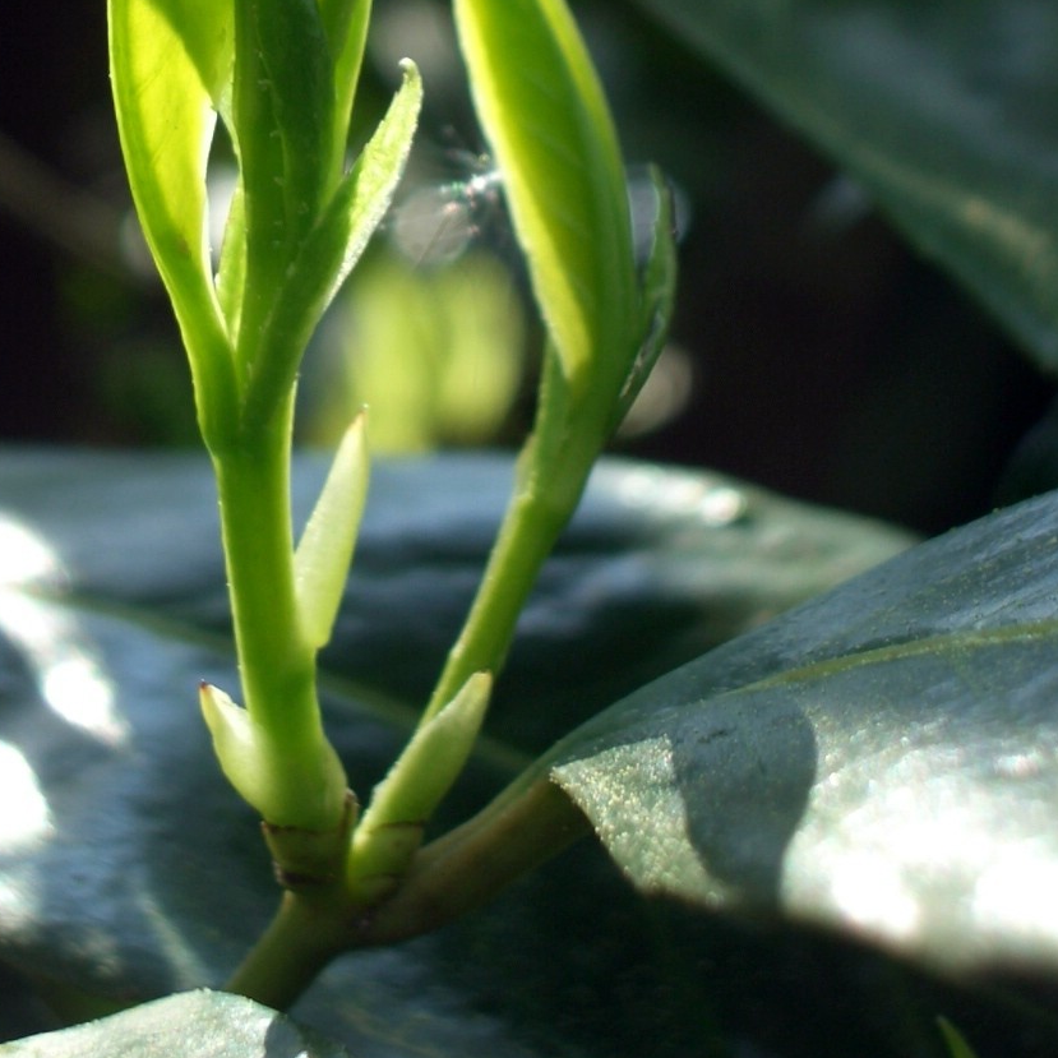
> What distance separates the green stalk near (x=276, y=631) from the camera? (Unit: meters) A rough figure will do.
Roughly 0.18 m
